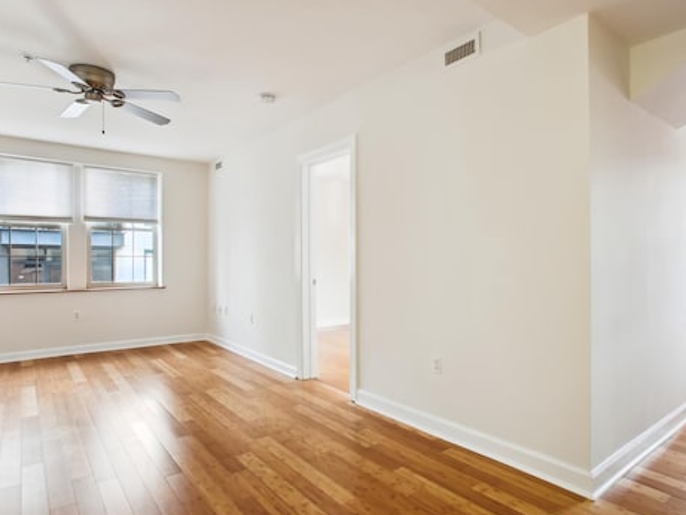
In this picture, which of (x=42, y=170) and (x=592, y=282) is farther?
(x=42, y=170)

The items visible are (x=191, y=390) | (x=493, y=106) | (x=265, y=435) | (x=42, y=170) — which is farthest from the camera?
(x=42, y=170)

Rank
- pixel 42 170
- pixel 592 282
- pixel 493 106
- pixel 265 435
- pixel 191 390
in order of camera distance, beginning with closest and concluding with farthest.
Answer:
pixel 592 282
pixel 493 106
pixel 265 435
pixel 191 390
pixel 42 170

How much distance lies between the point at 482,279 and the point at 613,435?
114cm

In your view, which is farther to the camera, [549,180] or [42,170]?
[42,170]

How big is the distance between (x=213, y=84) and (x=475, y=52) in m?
2.14

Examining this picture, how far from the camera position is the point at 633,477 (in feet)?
7.60

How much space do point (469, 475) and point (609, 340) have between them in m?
1.10

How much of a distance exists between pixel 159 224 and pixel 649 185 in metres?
6.07

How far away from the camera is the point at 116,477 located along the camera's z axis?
262 cm

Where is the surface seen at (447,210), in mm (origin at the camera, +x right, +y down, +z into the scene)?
(727, -322, 2917)

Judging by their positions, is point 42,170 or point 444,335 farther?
point 42,170

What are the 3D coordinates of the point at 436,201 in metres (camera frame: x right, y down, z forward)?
(0.67, -0.39, 3.00)

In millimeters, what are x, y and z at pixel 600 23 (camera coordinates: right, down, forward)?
(1395, -1266, 2215)

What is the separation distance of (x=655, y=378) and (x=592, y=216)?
1.39 meters

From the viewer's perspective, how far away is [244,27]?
108 inches

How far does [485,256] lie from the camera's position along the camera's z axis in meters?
2.66

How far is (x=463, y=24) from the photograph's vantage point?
260 cm

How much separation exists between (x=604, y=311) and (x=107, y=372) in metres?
4.91

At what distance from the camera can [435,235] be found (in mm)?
3002

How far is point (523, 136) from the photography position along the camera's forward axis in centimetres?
245

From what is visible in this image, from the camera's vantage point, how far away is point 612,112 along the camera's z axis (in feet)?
7.63

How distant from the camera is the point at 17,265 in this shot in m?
5.73
